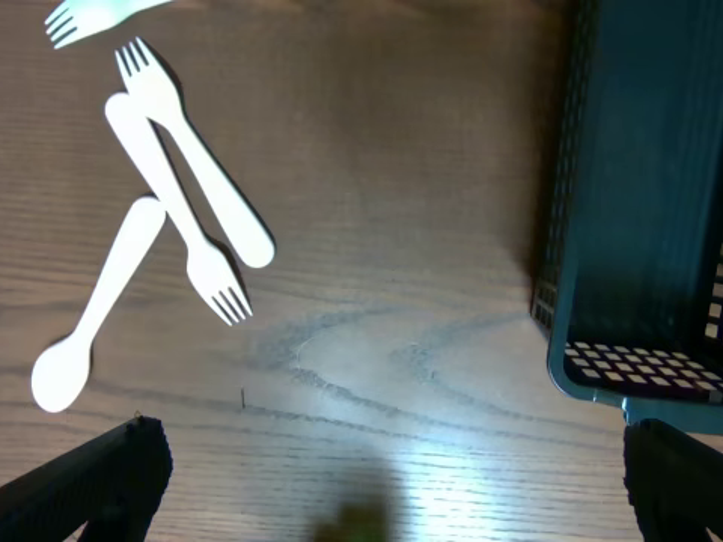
Q: Would the centre of the photo get closer to the black basket at <698, 202> if the black basket at <698, 202> were nudged slightly leftward?
A: yes
Q: If you stood beside the camera facing the same way as the lens, which side is the pale utensil at <152, 89> on, right or left?
A: left
